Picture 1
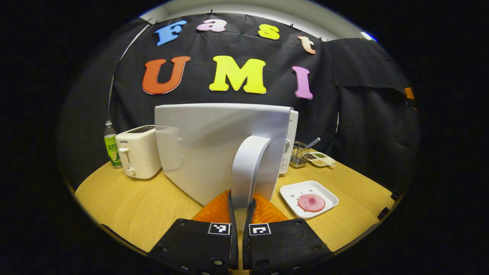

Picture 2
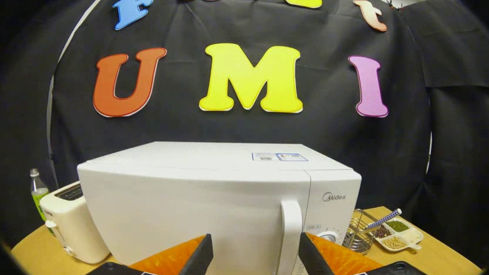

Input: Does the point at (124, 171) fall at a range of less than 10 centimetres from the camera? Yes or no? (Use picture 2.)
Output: No.
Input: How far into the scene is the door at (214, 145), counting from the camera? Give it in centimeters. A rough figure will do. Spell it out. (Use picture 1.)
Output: Fifteen centimetres.
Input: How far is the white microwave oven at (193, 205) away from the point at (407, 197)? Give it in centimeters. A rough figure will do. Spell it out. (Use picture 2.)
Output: One hundred centimetres.
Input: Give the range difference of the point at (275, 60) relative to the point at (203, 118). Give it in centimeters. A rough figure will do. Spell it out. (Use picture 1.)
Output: Fifty-one centimetres.
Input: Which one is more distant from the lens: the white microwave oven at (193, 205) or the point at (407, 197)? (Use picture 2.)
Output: The point at (407, 197).
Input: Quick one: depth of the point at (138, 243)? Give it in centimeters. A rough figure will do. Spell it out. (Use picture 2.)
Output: Twenty centimetres.
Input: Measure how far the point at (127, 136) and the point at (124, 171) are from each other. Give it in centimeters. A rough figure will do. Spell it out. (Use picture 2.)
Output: Forty-six centimetres.
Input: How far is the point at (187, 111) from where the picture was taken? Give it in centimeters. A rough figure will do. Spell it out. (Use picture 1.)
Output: Sixteen centimetres.
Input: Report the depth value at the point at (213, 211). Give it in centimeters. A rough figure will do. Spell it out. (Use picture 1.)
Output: Nine centimetres.
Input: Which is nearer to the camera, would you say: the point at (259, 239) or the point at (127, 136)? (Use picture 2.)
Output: The point at (259, 239).
